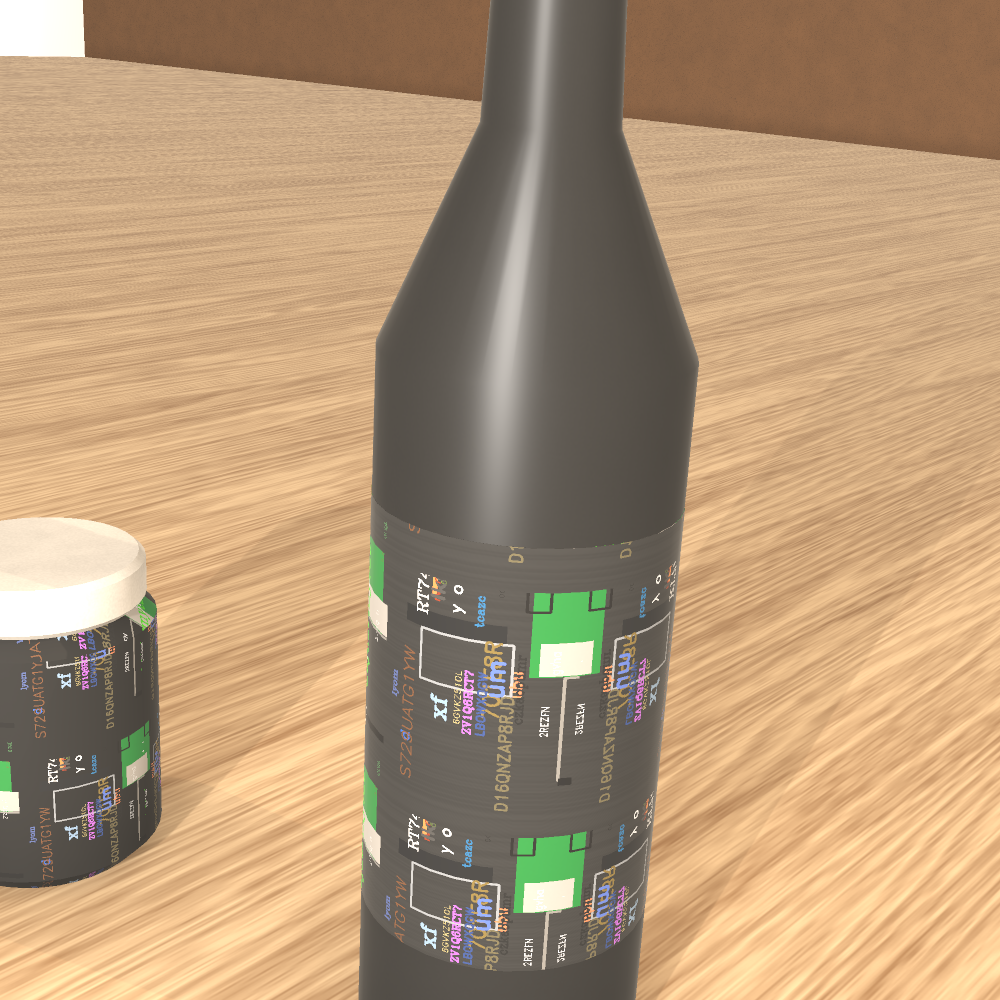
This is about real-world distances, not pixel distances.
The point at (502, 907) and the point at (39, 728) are 15.5 cm apart.
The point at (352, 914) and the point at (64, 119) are 270.0 cm apart.
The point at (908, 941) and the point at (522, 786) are 17.2 cm apart.
